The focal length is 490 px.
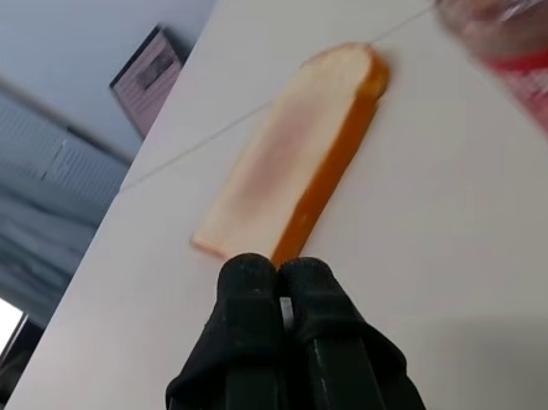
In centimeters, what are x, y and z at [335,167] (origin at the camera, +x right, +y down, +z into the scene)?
(2.8, -1.7, 23.1)

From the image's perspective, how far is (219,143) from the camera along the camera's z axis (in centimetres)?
40.3

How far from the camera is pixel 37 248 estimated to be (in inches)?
47.46

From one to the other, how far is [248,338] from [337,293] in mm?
21

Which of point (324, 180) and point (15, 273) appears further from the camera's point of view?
point (15, 273)

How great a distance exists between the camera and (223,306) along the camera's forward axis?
0.08m

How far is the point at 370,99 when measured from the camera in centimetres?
24.1

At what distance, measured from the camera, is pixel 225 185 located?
0.997 ft

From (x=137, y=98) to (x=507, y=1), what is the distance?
105.6 centimetres

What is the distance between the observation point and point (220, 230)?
0.898ft

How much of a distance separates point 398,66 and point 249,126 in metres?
0.14

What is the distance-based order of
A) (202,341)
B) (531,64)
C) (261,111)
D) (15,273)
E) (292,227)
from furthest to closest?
(15,273) → (261,111) → (292,227) → (531,64) → (202,341)

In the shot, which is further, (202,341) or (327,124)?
(327,124)

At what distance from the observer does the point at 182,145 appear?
0.50 m

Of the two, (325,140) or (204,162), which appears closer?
(325,140)

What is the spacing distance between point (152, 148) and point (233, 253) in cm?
38.0

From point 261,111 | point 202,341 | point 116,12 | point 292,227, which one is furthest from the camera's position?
point 116,12

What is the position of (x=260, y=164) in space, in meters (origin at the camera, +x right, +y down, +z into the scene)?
(-0.008, -0.022, 0.280)

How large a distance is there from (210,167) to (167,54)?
607 mm

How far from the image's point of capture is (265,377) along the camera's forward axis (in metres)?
0.06

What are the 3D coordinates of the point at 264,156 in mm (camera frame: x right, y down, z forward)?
(-6, -28, 283)

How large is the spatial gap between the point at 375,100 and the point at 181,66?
0.74 m

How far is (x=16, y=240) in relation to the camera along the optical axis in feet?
3.90
